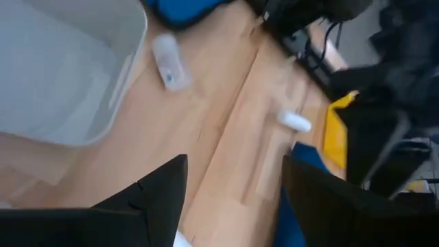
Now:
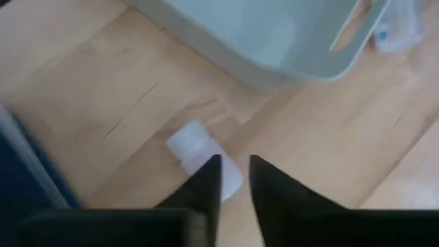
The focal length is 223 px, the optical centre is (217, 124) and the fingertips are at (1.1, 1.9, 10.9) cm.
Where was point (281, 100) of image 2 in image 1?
[93, 149]
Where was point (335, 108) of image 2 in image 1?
[147, 140]
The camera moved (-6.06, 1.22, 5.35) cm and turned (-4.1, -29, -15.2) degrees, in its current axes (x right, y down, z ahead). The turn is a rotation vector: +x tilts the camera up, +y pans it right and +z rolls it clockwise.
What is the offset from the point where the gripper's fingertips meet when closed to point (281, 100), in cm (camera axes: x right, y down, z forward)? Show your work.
Same point in image 1: (93, 149)
Lens distortion: small
With the camera's turn undone = (93, 149) rotated by (4.1, 29, 15.2) degrees = (216, 116)
Shift in x = 216 − 281 = -65 px
Pixels from centre = 216 − 217 = -1 px
Depth = (focal length × move right − pixels from centre × move ahead) ÷ shift = (223 × (-6.06) − (-1) × 5.35) ÷ (-65) = (-1351.38 − (-5.35)) ÷ (-65) = -1346.03 ÷ (-65) = 20.7 cm
Right of the camera = (x − centre x) × depth ÷ focal length = (281 − 217) × 20.7 ÷ 223 = 5.9 cm
Down from the camera = (y − centre y) × depth ÷ focal length = (100 − 124) × 20.7 ÷ 223 = -2.2 cm
Offset = (right, down, depth) − fingertips = (5.9, -2.2, 20.7) − (1.1, 1.9, 10.9) = (4.8, -4.1, 9.8) cm
Would closing now pinch that exact spot? no
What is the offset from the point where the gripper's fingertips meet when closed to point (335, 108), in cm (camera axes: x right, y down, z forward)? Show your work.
Same point in image 1: (147, 140)
Lens distortion: small
With the camera's turn undone = (147, 140) rotated by (4.1, 29, 15.2) degrees = (262, 120)
Shift in x = 262 − 335 = -73 px
Pixels from centre = 262 − 217 = 45 px
Depth = (focal length × move right − pixels from centre × move ahead) ÷ shift = (223 × (-6.06) − 45 × 5.35) ÷ (-73) = (-1351.38 − 240.75) ÷ (-73) = -1592.13 ÷ (-73) = 21.8 cm
Right of the camera = (x − centre x) × depth ÷ focal length = (335 − 217) × 21.8 ÷ 223 = 11.5 cm
Down from the camera = (y − centre y) × depth ÷ focal length = (108 − 124) × 21.8 ÷ 223 = -1.6 cm
Offset = (right, down, depth) − fingertips = (11.5, -1.6, 21.8) − (1.1, 1.9, 10.9) = (10.4, -3.5, 10.9) cm
Would closing now pinch that exact spot? no
